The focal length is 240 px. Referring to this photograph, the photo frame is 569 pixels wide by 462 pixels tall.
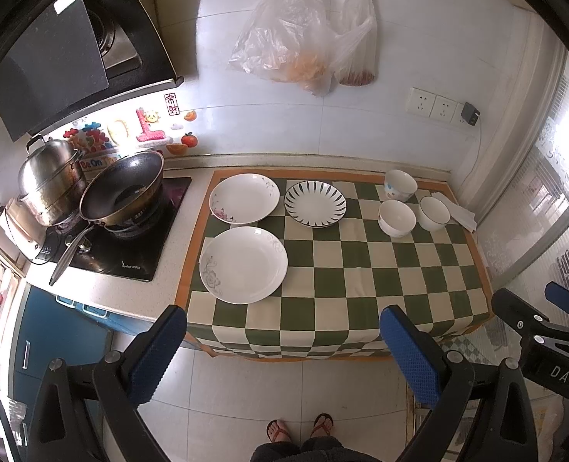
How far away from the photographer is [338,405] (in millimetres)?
1005

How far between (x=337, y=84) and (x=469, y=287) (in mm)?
738

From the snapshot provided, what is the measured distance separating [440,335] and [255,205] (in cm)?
69.3

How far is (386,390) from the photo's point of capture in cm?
103.6

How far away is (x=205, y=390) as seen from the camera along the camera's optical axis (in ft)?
3.400

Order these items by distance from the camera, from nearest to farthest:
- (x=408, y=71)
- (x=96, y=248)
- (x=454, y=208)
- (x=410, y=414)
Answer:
(x=408, y=71), (x=96, y=248), (x=454, y=208), (x=410, y=414)

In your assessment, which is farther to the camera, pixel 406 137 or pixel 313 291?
pixel 406 137

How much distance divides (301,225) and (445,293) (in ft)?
1.552

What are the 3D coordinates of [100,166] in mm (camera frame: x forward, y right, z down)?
(827, -861, -311)

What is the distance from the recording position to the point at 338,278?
0.582m

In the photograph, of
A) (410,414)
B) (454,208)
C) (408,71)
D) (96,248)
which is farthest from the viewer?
(410,414)

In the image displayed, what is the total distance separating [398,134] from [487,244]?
0.561 m

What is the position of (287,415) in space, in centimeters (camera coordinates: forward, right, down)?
(97.6, 1.8, 98.2)

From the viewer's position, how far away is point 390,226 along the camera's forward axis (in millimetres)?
624

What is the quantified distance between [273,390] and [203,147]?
48.15 inches

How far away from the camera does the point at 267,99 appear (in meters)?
0.649

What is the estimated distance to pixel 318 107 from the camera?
2.188ft

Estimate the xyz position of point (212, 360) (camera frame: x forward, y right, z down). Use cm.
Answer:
(115.1, -41.1, 73.5)

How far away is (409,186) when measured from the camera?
72.6 cm

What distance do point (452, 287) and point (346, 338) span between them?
36.4 centimetres

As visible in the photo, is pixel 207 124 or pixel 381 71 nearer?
pixel 381 71

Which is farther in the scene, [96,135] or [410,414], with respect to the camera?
[410,414]

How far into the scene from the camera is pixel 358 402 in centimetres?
100.8
